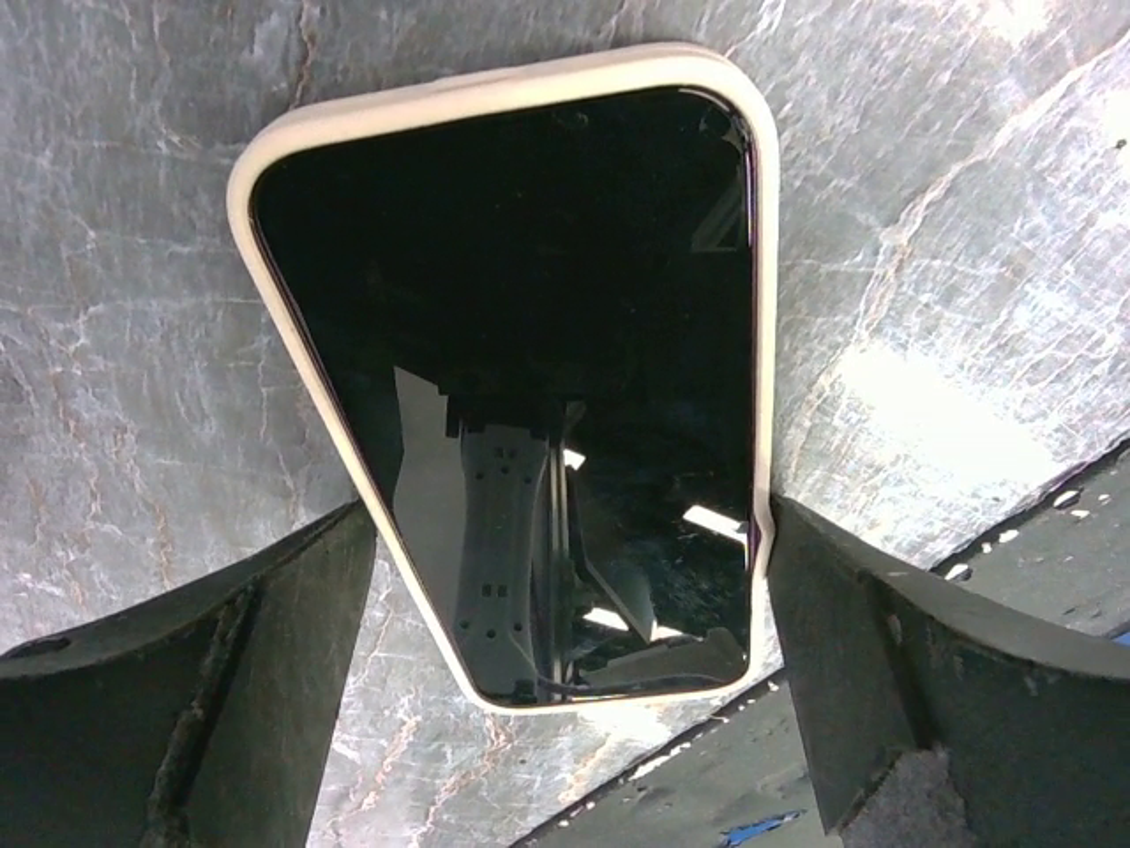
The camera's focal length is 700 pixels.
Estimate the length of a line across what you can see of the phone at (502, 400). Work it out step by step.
Actual size ≈ 7.5 cm
Edge pixels: (329, 430), (771, 355)
Size in pixels = √((771 − 329)² + (430 − 355)²) = 448 px
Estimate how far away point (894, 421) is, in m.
0.134
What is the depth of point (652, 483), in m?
0.129
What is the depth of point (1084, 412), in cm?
13.2
